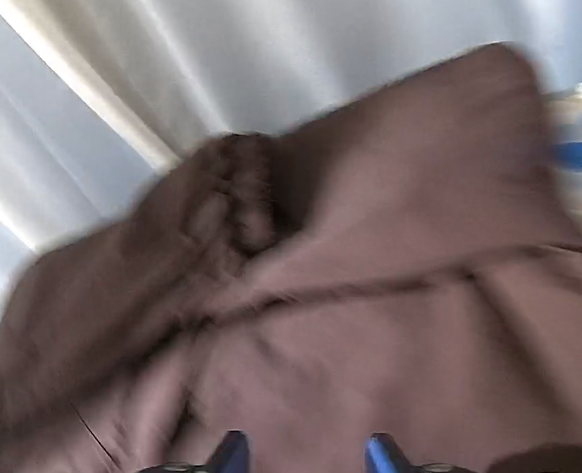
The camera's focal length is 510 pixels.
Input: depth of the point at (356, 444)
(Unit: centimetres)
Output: Roughly 17.0 centimetres from the viewpoint.
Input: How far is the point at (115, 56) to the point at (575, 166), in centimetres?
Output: The distance is about 48.7 centimetres.
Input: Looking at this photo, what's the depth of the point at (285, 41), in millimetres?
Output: The point at (285, 41) sits about 533 millimetres away.
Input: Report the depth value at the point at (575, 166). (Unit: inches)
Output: Looks like 9.6 inches.
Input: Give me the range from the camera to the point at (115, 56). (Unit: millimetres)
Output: I'd say 537 millimetres.
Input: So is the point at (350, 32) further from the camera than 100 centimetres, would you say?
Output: Nope
